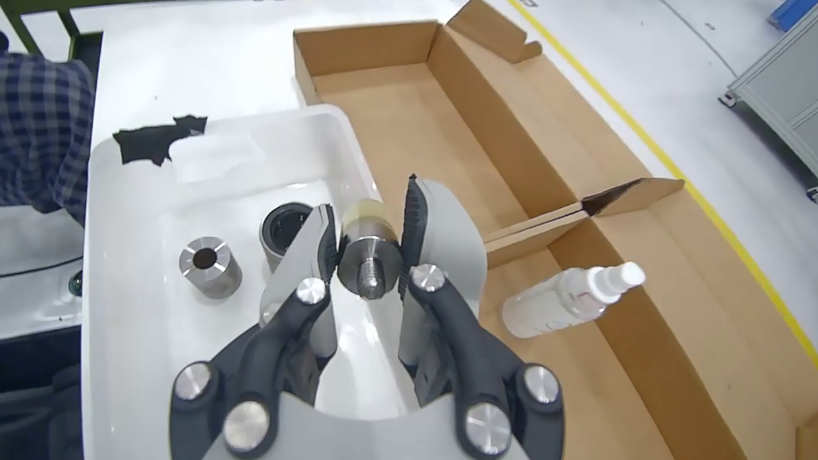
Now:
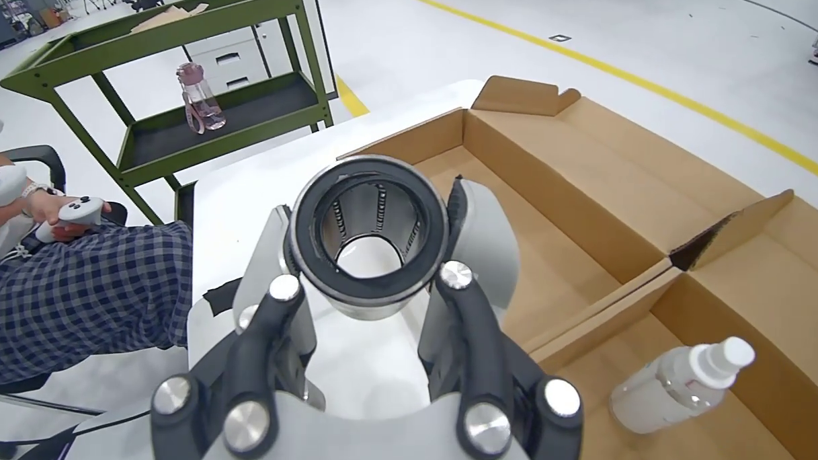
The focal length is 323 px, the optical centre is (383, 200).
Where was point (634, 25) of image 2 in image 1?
[595, 14]
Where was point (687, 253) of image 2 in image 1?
[596, 203]
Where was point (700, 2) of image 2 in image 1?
[654, 15]
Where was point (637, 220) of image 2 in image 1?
[563, 168]
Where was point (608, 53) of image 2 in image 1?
[565, 33]
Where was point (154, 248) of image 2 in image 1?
[44, 83]
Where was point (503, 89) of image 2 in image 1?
[480, 16]
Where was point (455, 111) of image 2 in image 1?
[429, 23]
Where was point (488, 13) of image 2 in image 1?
out of view
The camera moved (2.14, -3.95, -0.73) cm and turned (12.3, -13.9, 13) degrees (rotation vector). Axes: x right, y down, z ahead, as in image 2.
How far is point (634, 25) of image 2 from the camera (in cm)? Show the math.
Match in image 1: (595, 14)
Lens distortion: too large to triangulate
Estimated depth ≈ 221.1 cm
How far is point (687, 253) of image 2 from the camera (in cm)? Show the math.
Match in image 1: (596, 203)
Lens distortion: too large to triangulate
Estimated depth ≈ 26.3 cm
